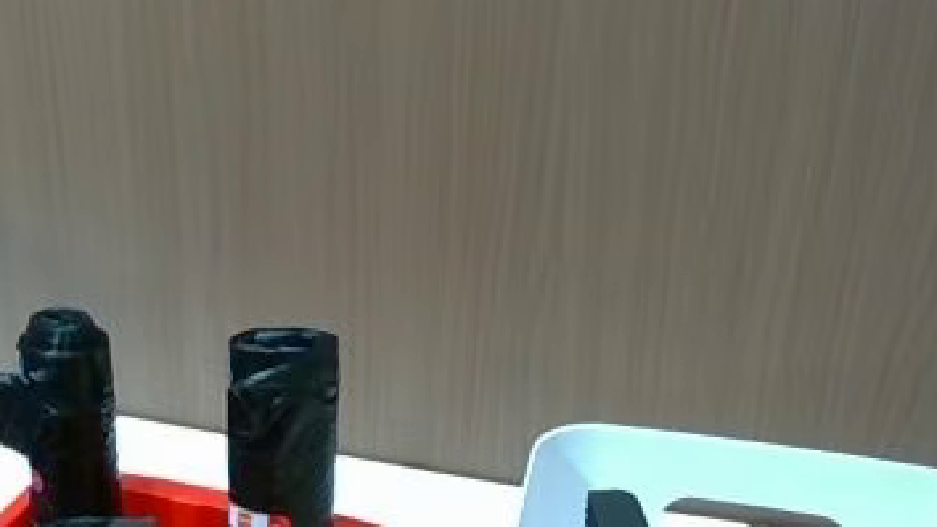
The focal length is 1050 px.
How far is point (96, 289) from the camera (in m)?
0.680
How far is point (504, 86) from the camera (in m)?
0.558
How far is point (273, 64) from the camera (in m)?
0.595
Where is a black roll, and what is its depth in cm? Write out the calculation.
Pixel: (281, 401)
Edge pixels: (231, 520), (329, 520)
Apparent span = 329 - 231 = 98 px
Real span: about 4.1 cm
Distance from the camera = focal length * real span / apparent span = 1050 * 4.1 / 98 = 43.9 cm
